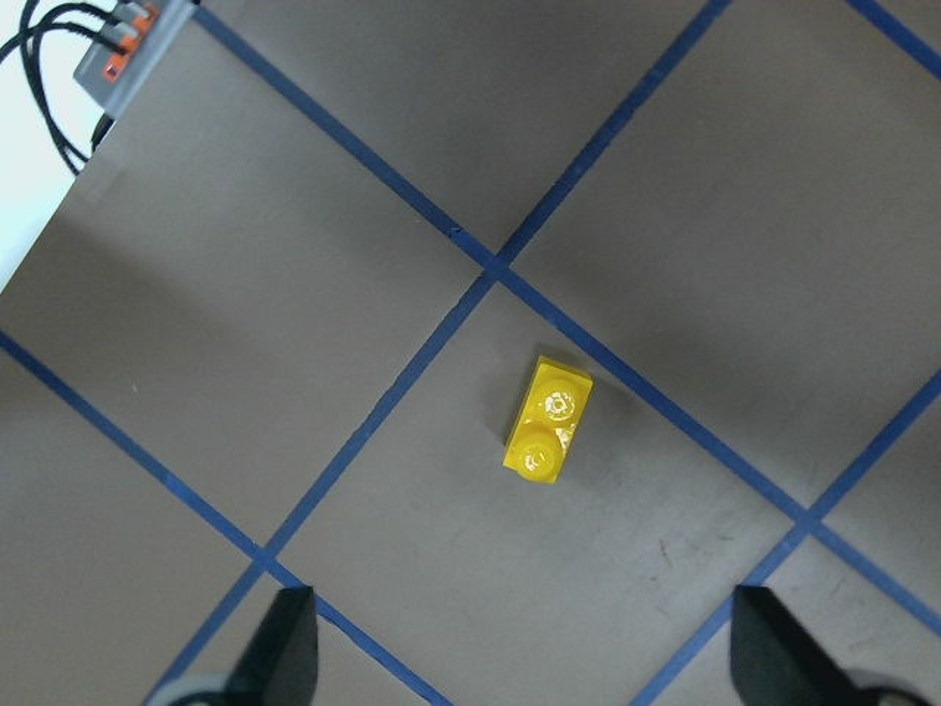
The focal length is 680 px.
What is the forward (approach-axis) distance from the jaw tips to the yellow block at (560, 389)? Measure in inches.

About 8.1 inches.

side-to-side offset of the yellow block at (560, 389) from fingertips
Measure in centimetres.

3.2 centimetres to the right.

